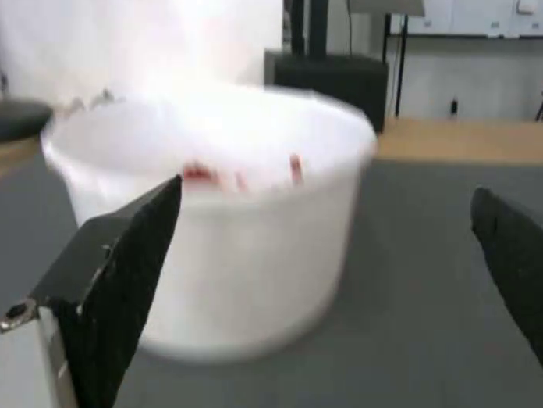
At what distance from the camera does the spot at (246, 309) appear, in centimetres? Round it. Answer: Close to 23 cm.
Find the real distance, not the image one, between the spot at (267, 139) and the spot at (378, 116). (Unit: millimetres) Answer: roughly 338 mm
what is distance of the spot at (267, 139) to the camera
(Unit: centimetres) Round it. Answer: 37 cm or so.
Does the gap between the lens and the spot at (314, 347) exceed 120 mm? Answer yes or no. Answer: yes
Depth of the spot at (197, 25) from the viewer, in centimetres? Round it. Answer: About 73 cm from the camera.
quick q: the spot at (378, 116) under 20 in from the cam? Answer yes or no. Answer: no
